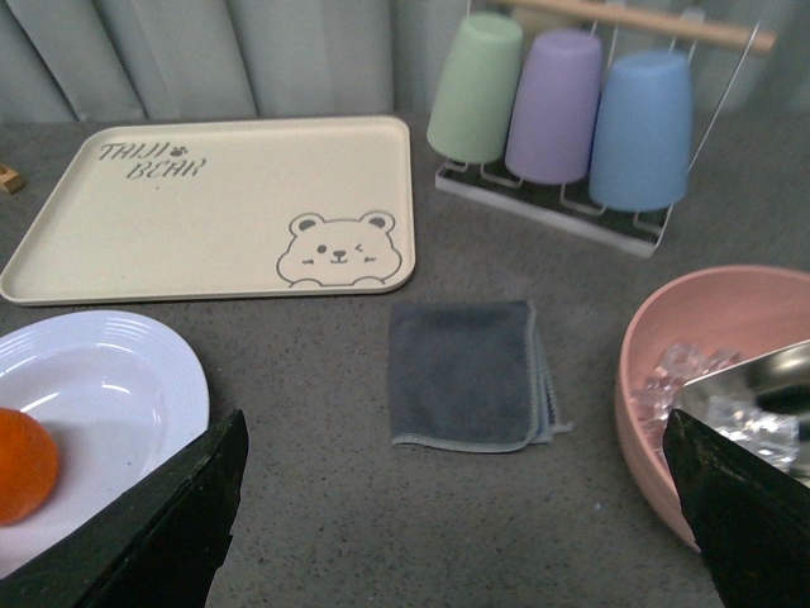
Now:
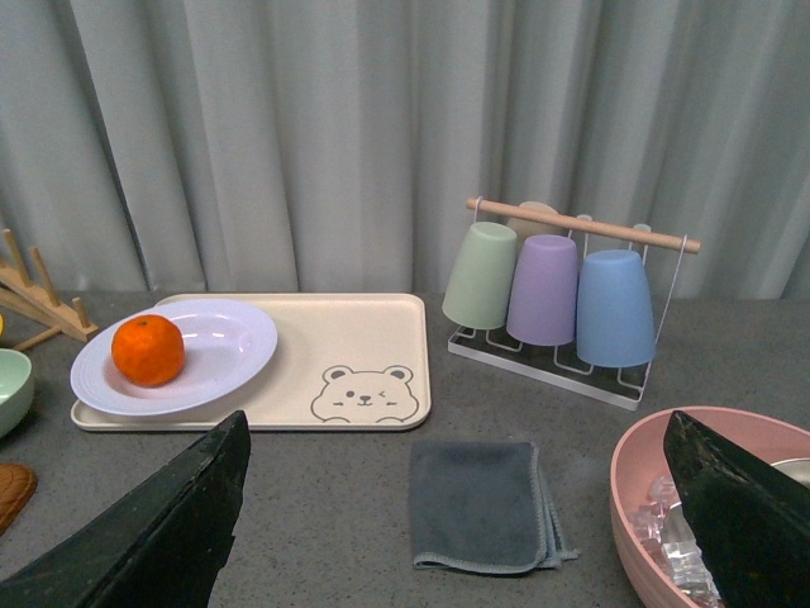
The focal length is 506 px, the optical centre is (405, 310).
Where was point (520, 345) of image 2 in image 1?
[521, 180]
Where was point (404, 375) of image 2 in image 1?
[385, 223]
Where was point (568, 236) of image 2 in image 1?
[592, 32]
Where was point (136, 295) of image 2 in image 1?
[60, 128]
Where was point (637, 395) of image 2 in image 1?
[654, 239]
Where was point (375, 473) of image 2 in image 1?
[350, 340]
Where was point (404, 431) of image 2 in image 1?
[384, 293]
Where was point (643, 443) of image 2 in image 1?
[660, 310]
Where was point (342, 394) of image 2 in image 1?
[312, 250]
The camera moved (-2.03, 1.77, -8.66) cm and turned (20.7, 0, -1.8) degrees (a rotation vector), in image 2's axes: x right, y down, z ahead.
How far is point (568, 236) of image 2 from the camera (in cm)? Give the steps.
In image 1: (592, 32)
Lens distortion: small
Corrected for the turn = (592, 32) rotated by (-20.7, 0, 1.8) degrees = (576, 243)
Parallax in x = 576 - 568 = 8 px, too small to triangulate
Estimated depth: about 55.7 cm
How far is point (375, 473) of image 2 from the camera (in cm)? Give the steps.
In image 1: (350, 340)
Lens distortion: small
Corrected for the turn = (350, 340) rotated by (-20.7, 0, 1.8) degrees = (341, 534)
Parallax in y = 534 - 473 = 61 px
Pixels from centre = 534 - 310 = 224 px
Depth = (focal length * move down - pixels from centre * move ahead) / parallax = (506 * 1.77 - 224 * (-8.66)) / 61 = (895.62 - (-1939.84)) / 61 = 2835.46 / 61 = 46.5 cm
